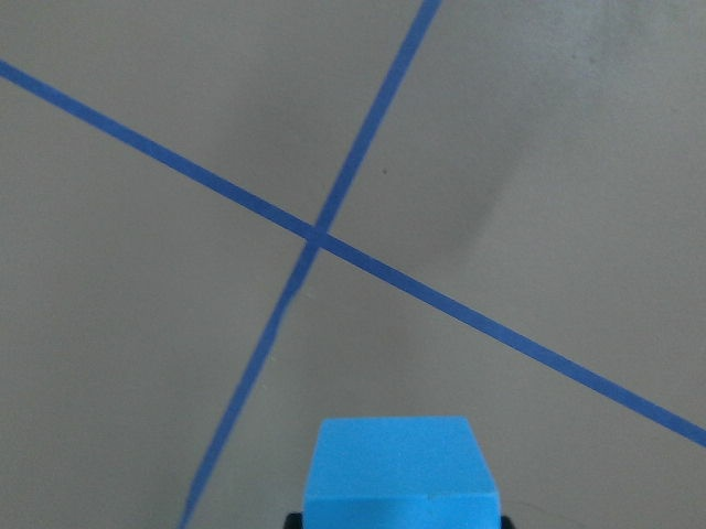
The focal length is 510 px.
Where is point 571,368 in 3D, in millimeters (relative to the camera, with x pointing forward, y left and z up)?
(323, -139, -67)

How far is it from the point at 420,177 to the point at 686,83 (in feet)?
0.531

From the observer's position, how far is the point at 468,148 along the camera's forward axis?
313 millimetres

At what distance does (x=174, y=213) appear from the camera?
340 millimetres

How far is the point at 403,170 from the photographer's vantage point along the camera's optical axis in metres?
0.319

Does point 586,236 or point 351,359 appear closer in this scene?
point 586,236

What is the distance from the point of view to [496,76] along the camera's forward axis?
0.306 meters

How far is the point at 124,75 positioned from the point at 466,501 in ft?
1.080

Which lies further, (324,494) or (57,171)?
(57,171)

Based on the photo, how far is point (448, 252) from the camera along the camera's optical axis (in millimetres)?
322

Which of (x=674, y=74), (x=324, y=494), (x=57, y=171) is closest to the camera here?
(x=324, y=494)

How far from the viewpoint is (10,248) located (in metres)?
0.357

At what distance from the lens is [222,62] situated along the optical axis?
0.325 metres

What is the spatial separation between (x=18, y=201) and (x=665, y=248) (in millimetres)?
425

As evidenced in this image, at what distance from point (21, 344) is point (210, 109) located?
0.715 ft

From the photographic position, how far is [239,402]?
35.0 cm

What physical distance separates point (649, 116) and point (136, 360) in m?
0.366

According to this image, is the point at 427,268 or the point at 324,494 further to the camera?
the point at 427,268

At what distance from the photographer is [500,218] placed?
31.6cm

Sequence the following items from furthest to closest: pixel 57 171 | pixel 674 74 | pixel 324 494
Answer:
pixel 57 171 > pixel 674 74 > pixel 324 494

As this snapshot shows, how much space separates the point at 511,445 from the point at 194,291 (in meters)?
0.234

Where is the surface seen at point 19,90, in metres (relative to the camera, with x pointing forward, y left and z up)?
(0.343, 0.226, 0.116)

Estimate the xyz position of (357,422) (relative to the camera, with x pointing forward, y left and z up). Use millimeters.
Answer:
(165, -2, -52)
